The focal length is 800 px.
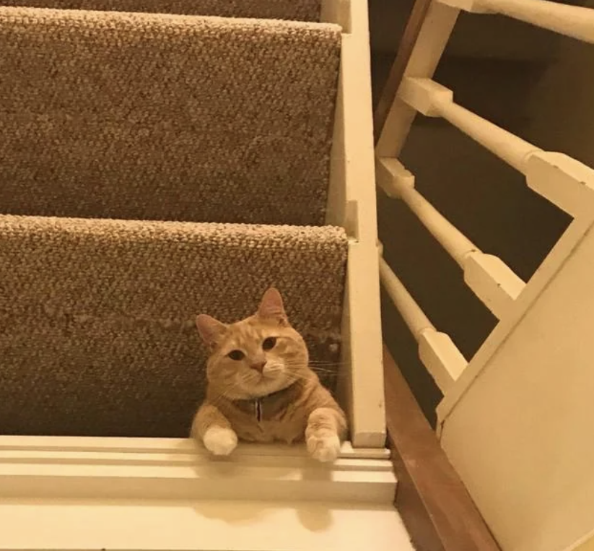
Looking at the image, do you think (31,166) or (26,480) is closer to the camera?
(26,480)

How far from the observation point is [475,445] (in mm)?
905

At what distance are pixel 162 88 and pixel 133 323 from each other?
1.13 ft

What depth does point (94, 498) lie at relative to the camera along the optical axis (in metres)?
0.92

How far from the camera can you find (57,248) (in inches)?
40.0

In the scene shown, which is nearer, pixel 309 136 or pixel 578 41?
pixel 309 136

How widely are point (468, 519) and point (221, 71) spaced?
70 cm

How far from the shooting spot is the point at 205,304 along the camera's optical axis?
3.58 ft

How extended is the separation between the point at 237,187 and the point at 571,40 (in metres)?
0.90

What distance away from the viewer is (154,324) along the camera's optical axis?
3.53ft

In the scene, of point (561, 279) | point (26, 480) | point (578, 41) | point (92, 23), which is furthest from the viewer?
point (578, 41)

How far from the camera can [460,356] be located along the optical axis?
1.07 metres

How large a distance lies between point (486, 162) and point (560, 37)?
0.40m

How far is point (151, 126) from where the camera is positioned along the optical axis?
3.81ft

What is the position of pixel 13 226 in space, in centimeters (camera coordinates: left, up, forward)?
(36, 6, 101)

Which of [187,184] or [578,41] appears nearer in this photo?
[187,184]

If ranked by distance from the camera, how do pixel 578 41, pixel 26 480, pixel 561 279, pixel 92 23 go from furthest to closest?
1. pixel 578 41
2. pixel 92 23
3. pixel 26 480
4. pixel 561 279

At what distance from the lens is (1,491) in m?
0.92

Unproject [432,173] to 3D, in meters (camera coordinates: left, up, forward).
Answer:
(-0.35, 0.26, 2.05)

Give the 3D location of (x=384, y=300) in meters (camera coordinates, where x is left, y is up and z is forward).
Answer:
(-0.22, -0.07, 2.06)

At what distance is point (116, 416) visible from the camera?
45.3 inches

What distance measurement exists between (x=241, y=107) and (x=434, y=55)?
1.31 feet

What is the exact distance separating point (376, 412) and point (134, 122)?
21.2 inches
